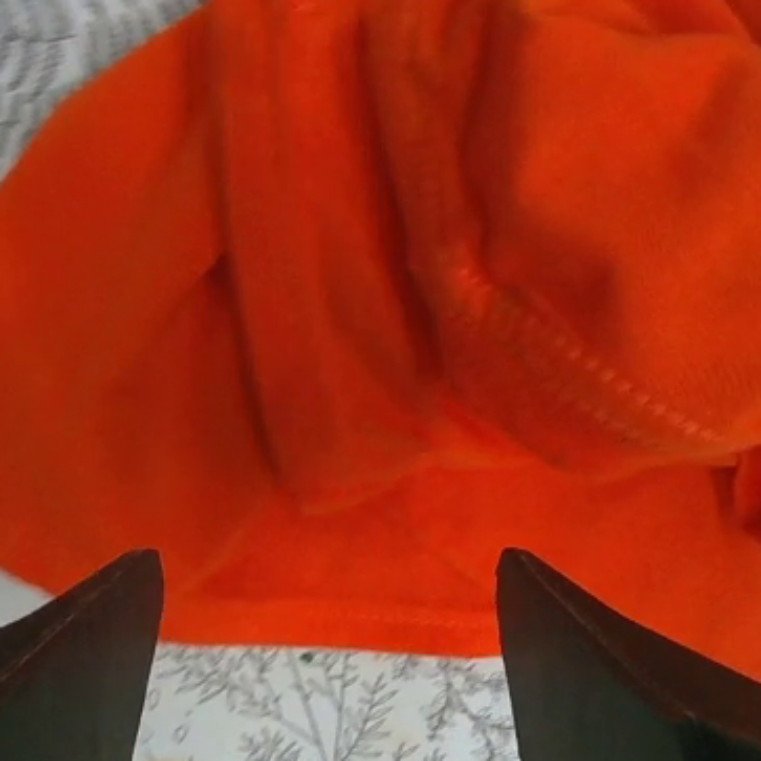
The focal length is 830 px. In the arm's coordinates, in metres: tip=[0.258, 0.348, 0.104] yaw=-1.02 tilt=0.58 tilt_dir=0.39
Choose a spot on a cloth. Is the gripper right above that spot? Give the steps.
Cloth: at (592, 258)
Where the gripper would land: (307, 475)
Gap right in the image ≈ 0.050 m
Gap up in the image ≈ 0.054 m
Image right, in the arm's axes = (cos(yaw), sin(yaw)) = (cos(-1.02), sin(-1.02)) = (0.523, -0.852)
Image up, in the arm's axes = (-sin(yaw), cos(yaw)) = (0.852, 0.523)
Move = gap right × image right + gap up × image up = 0.050 × (0.523, -0.852) + 0.054 × (0.852, 0.523) = (0.072, -0.014) m
Target = tip + move = (0.258, 0.348) + (0.072, -0.014) = (0.330, 0.334) m
Distance to move = √(0.072² + (-0.014)²) = 0.073 m
Lined up (within 0.02 m)? 0.073 ≥ 0.02, so no
